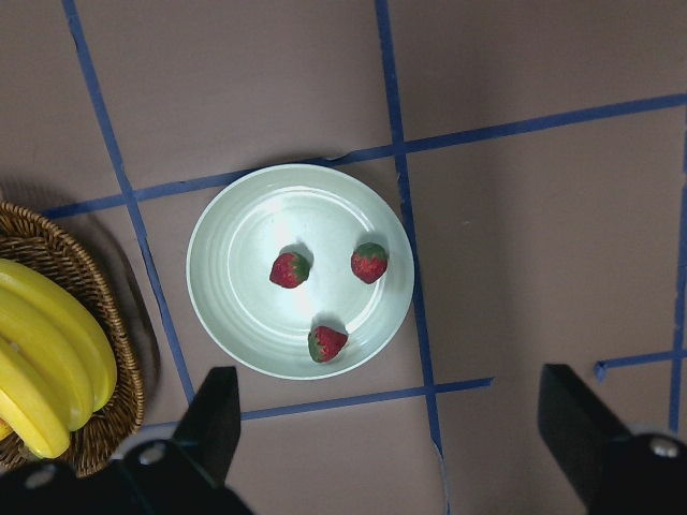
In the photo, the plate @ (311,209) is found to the left of the gripper.
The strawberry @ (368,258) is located 26 centimeters from the end effector's fingertips.
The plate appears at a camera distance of 43 centimeters.
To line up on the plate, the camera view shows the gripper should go up.
